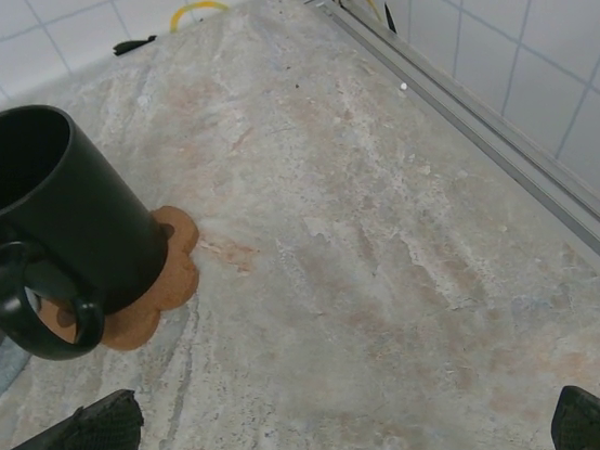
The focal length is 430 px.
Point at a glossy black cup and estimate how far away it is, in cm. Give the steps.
Position in the image: (72, 236)
Endpoints: (76, 125), (76, 356)
Apparent size = 356 − 125 = 231 px
Actual size ≈ 11.4 cm
Depth = focal length × actual size ÷ apparent size = 430 × 11.4 ÷ 231 = 21.2 cm
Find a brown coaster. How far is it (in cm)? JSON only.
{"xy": [130, 326], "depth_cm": 25.6}
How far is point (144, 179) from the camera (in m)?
0.33
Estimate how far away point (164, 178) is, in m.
0.33
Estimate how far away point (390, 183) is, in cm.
29.4
